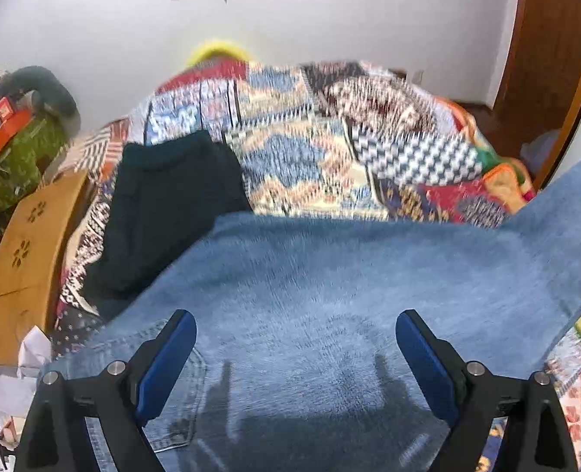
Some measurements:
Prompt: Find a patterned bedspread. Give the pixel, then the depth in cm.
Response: (338, 143), 37.1 cm

